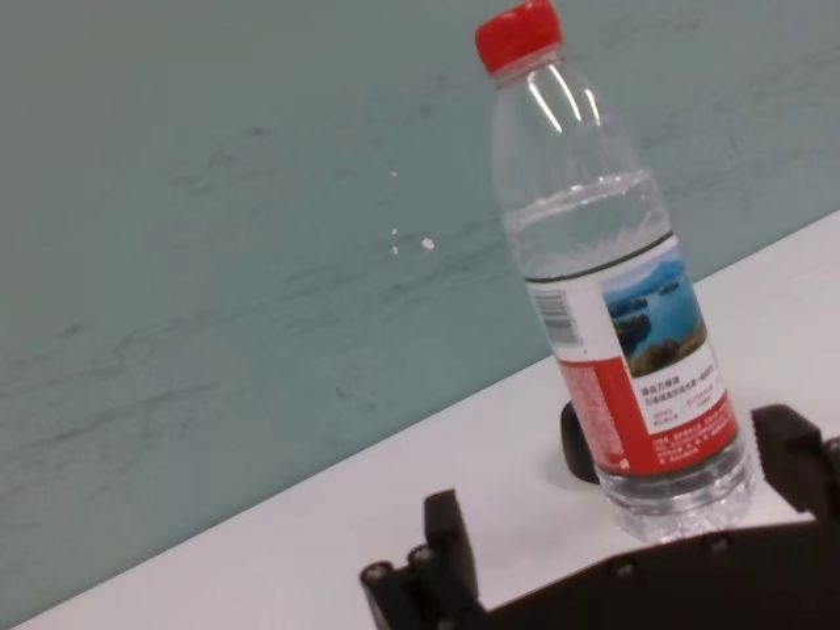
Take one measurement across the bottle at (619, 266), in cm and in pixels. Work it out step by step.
Actual size ≈ 6.0 cm
Opposite edges: (532, 300), (677, 245)
Apparent size = √((677 - 532)² + (300 - 245)²) = 155 px
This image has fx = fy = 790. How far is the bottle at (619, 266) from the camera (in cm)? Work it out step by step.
Distance from the camera = focal length · actual size / apparent size = 790 · 6.0 / 155 = 30.6 cm
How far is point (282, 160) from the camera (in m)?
0.557
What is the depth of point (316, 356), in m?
0.578
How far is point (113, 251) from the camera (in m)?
0.523
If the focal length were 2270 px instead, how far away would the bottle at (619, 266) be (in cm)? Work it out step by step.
Distance from the camera = focal length · actual size / apparent size = 2270 · 6.0 / 155 = 87.9 cm
